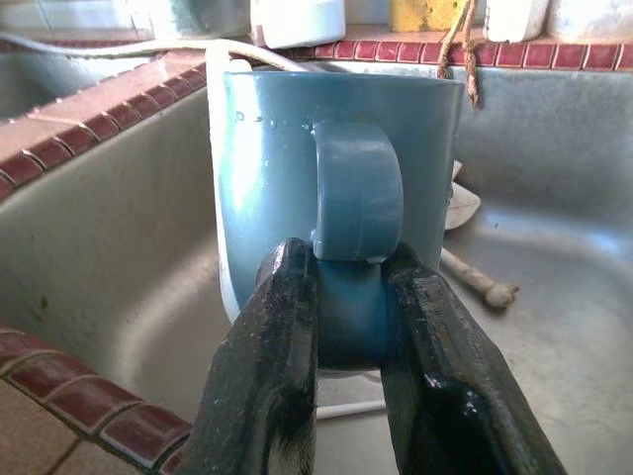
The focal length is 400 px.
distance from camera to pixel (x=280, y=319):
0.07 metres
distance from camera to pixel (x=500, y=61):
0.31 metres
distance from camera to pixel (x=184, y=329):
0.32 metres
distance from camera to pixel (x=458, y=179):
0.37 metres
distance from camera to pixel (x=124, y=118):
0.29 metres
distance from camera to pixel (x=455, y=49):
0.32 metres
